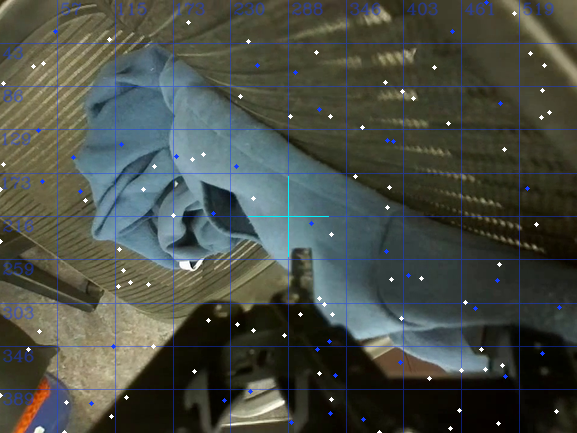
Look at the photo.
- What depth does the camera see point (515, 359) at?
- 92 millimeters.
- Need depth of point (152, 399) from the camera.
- 87 millimeters.
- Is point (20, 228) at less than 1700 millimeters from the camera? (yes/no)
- Yes.
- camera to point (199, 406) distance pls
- 95 millimeters.
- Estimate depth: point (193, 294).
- 758 millimeters.
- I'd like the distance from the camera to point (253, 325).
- 120 millimeters.
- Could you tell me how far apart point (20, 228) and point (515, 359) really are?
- 801 millimeters.
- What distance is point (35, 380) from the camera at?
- 838 millimeters.
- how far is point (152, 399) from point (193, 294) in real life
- 692 millimeters.
